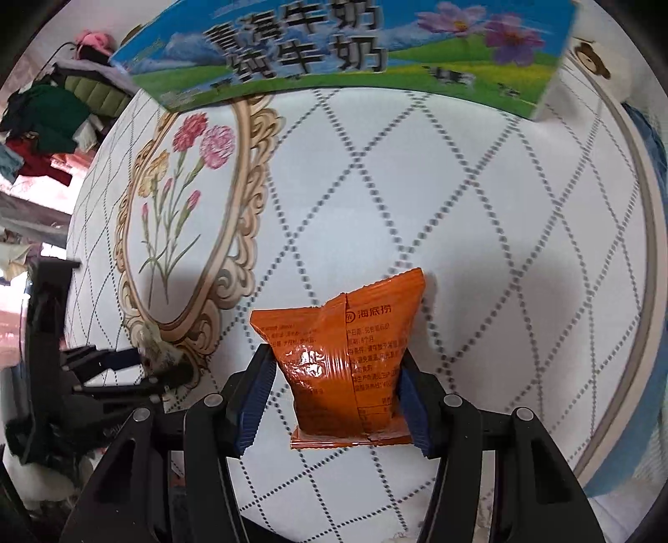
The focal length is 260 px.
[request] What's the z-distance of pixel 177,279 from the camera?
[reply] 18.1 centimetres or so.
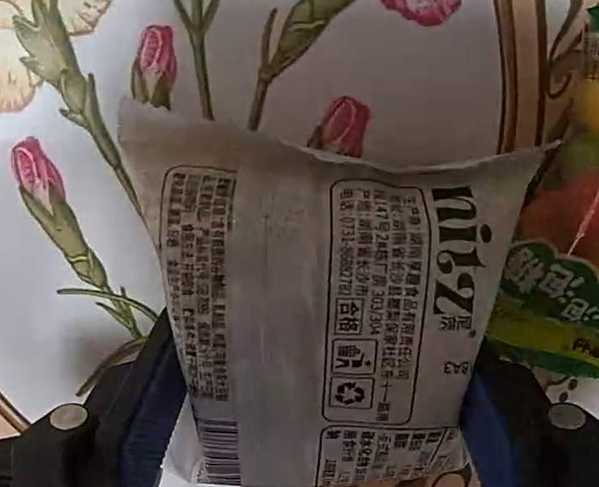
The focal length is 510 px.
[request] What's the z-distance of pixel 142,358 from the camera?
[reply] 10.0 centimetres or so.
